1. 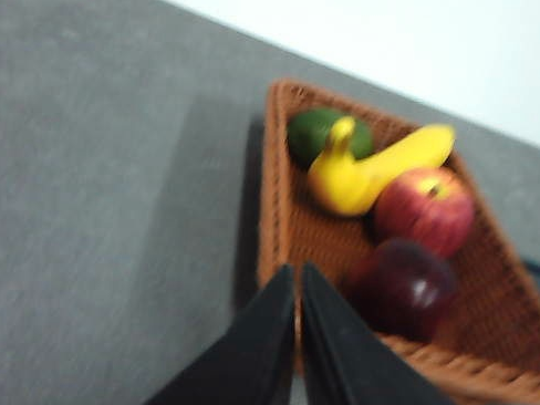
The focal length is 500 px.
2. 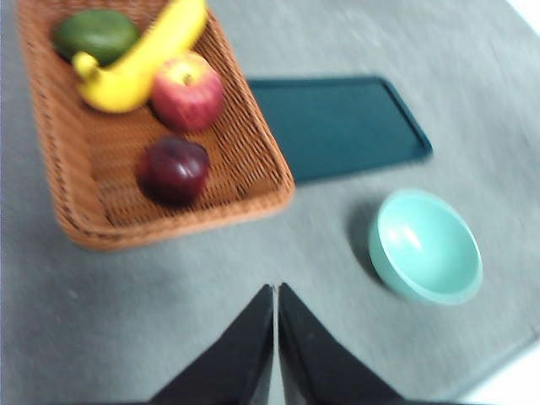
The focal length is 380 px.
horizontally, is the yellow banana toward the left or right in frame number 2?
left
